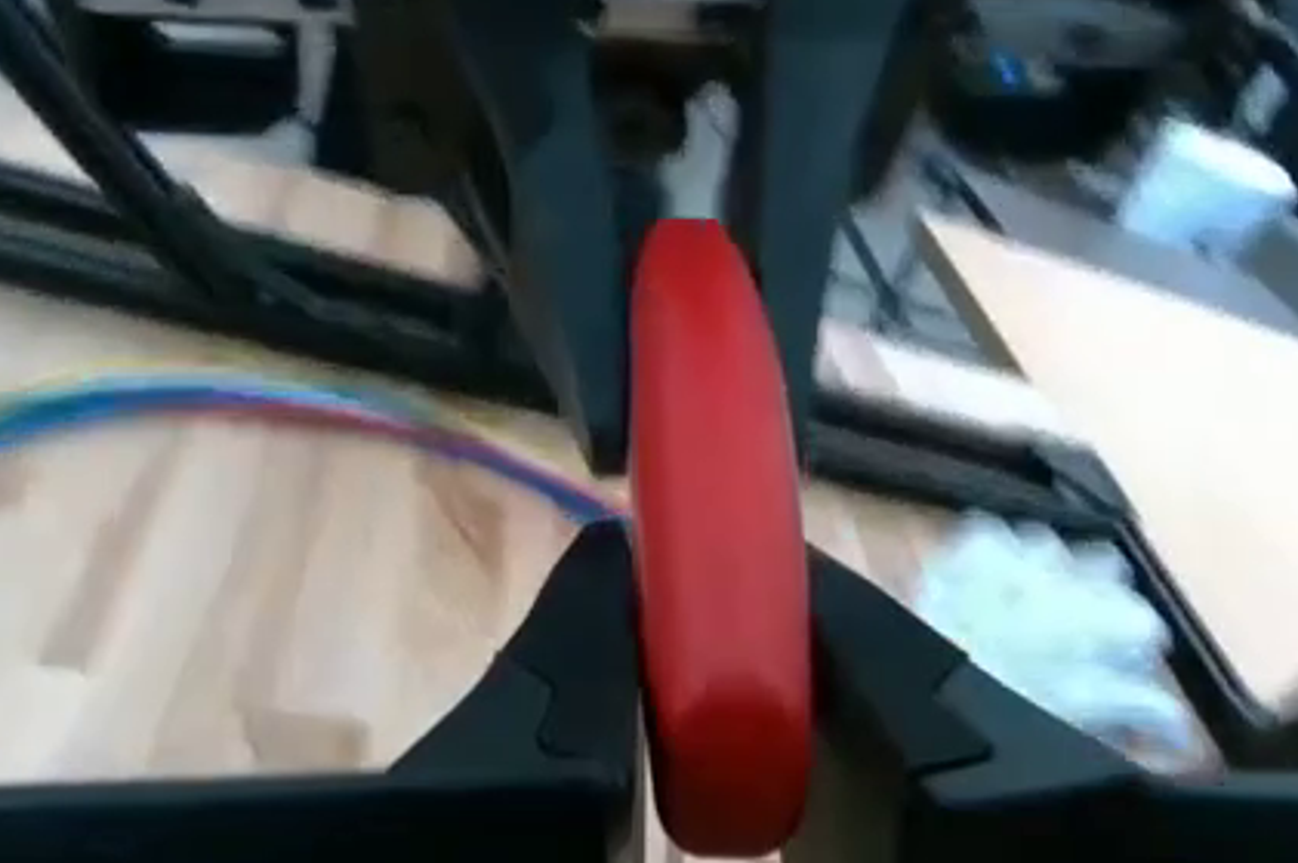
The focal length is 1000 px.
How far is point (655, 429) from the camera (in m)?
0.090
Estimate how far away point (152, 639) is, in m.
0.329
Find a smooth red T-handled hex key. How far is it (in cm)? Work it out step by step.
Position in the image: (719, 543)
Opposite edges: (637, 541), (801, 533)
Apparent span = √((801 - 637)² + (541 - 533)²) = 164 px
Physical span ≈ 1.4 cm
Distance = focal length × physical span / apparent span = 1000 × 1.4 / 164 = 8.5 cm
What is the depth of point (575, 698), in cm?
6.8
